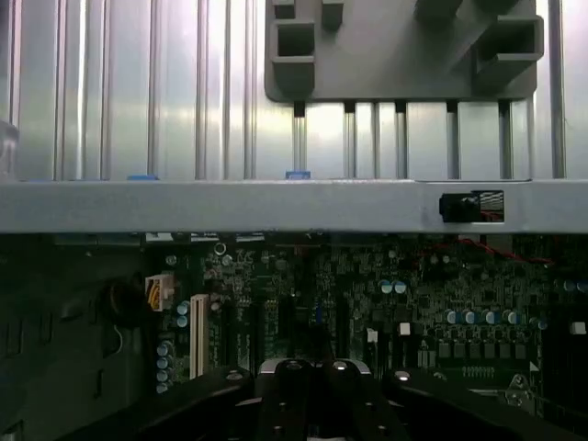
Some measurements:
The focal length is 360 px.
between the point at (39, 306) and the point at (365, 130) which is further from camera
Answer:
the point at (365, 130)
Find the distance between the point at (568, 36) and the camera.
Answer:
about 0.278 m
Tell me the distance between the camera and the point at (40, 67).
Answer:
about 0.292 m
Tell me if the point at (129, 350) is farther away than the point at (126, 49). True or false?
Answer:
false
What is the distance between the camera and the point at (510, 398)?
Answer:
about 0.249 m
